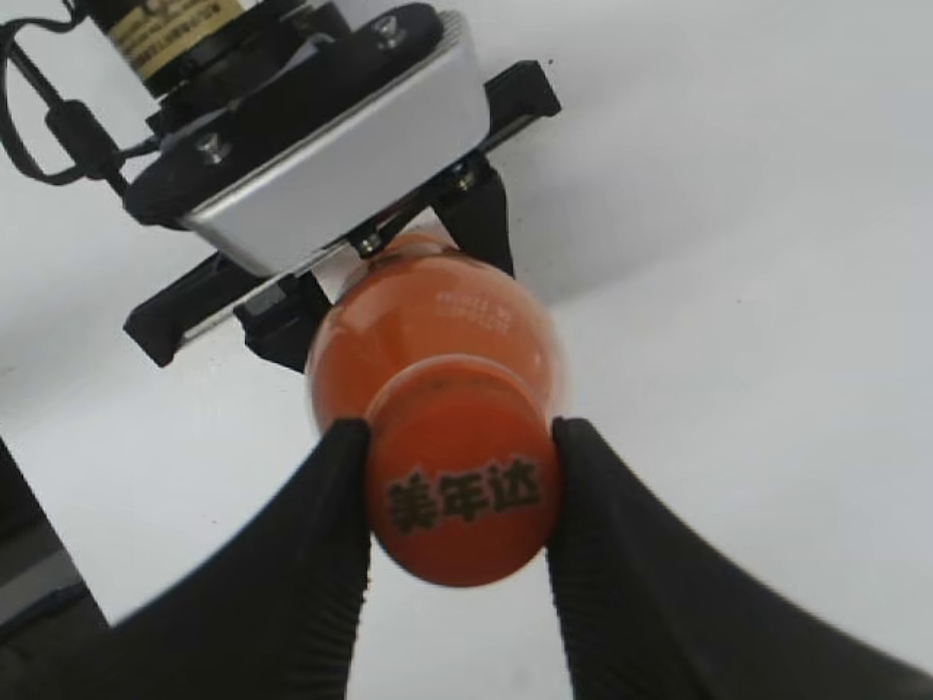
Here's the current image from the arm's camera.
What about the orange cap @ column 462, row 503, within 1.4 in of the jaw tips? yep
